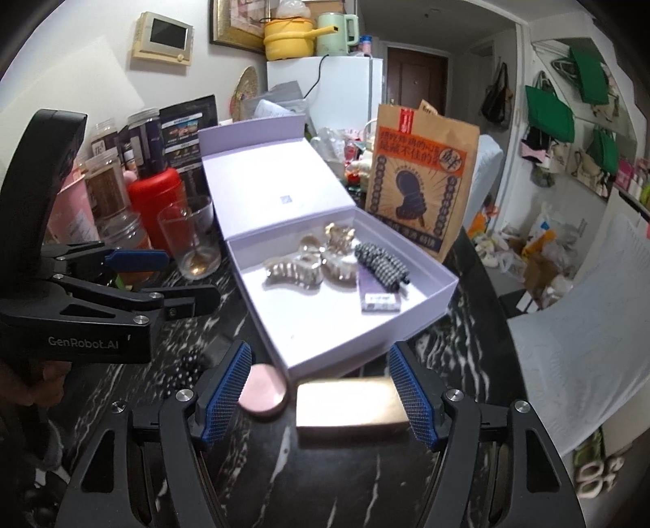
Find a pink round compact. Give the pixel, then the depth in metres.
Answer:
(263,390), 0.209 metres

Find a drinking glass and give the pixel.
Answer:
[193, 240]

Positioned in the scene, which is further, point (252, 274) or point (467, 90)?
point (467, 90)

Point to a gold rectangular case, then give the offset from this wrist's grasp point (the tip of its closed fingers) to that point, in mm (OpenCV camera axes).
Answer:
[349, 402], offset (23, 65, 54)

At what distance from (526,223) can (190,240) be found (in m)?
2.32

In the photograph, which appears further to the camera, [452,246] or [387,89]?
[387,89]

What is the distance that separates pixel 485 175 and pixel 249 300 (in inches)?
23.71

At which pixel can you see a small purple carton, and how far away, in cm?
(380, 295), 30.6 cm

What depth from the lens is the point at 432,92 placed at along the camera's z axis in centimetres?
269.3

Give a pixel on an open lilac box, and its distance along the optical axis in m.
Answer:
(443,297), 0.267 m

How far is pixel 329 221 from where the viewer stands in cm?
40.6

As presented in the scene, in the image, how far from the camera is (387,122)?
30.8cm

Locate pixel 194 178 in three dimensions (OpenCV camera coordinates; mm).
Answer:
(-250, -197, 428)

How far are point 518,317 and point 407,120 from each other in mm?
691

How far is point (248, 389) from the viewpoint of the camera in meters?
0.21

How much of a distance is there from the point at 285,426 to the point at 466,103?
3491mm

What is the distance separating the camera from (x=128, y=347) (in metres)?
0.08

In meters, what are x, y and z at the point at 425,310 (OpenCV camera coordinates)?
(0.116, 0.037, 0.258)

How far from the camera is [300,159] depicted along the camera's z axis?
0.44 metres

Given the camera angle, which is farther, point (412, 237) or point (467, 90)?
point (467, 90)

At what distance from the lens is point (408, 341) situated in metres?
0.27

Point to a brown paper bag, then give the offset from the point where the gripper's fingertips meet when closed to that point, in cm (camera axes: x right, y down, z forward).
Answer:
(419, 179), offset (14.6, -18.2, 20.2)

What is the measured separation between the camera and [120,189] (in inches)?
10.97
